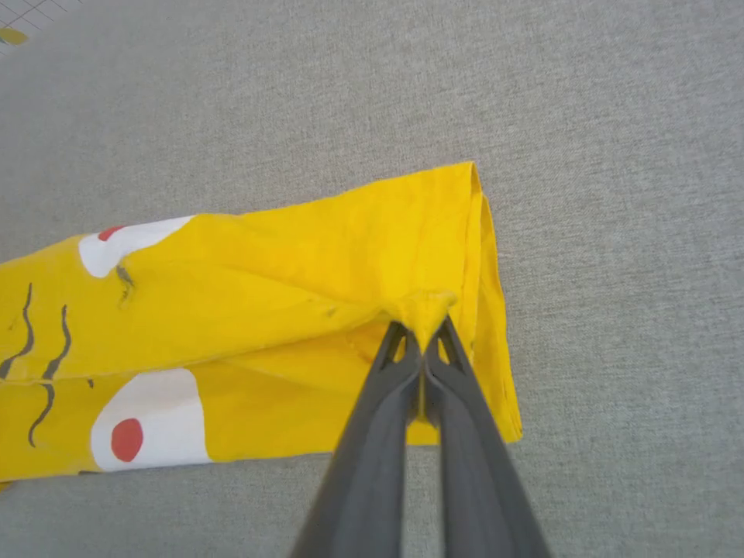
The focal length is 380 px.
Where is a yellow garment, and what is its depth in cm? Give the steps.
Location: (163, 343)
Opposite edges: (191, 217), (216, 461)
Apparent span = √((216 − 191)² + (461 − 217)²) = 245 px
Real span ≈ 11.4 cm
Distance from the camera = focal length × real span / apparent span = 380 × 11.4 / 245 = 17.7 cm
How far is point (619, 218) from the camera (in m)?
0.14
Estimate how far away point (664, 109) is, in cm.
14.7
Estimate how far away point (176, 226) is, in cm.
18.4
